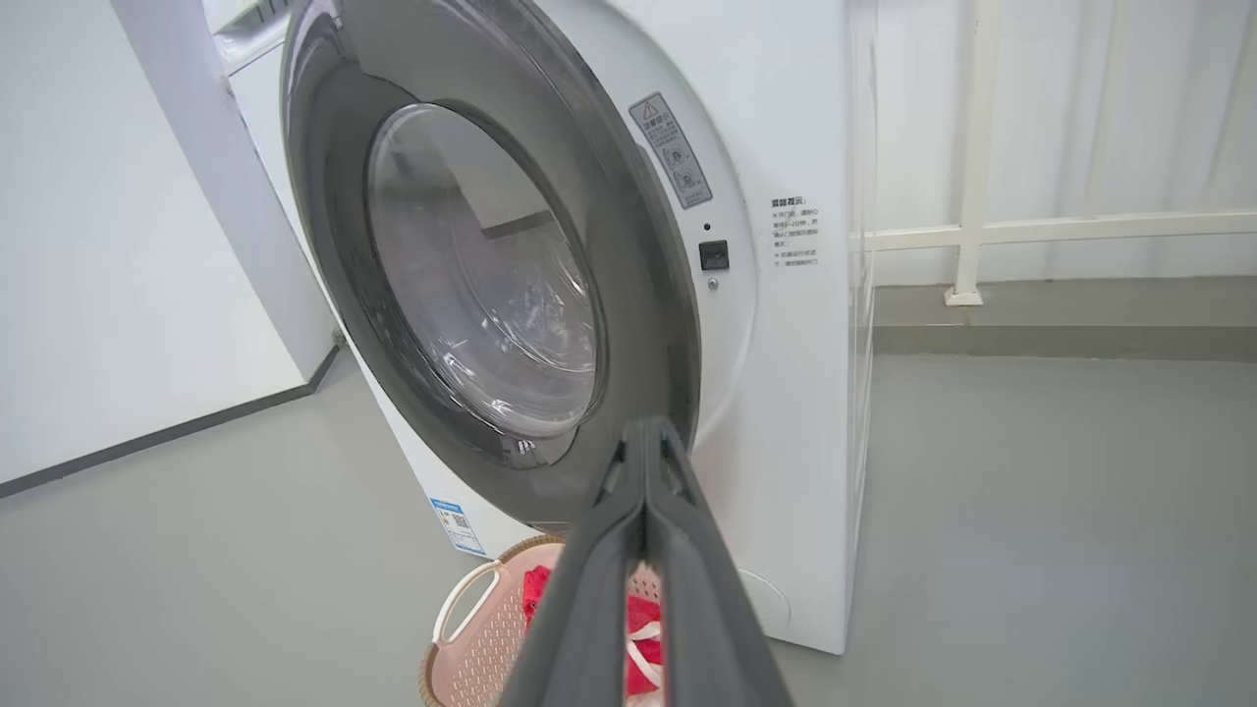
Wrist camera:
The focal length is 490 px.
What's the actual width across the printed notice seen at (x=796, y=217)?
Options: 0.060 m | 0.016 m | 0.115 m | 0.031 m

0.031 m

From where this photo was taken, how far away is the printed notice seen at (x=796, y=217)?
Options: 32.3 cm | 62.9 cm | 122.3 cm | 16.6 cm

32.3 cm

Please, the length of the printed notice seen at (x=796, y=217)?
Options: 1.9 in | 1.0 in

1.9 in

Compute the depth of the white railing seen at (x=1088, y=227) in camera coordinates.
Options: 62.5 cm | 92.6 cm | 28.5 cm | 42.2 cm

92.6 cm

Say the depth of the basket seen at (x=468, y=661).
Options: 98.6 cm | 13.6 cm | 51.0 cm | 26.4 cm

51.0 cm

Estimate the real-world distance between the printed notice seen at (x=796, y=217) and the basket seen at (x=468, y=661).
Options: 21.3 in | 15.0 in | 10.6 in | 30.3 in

21.3 in

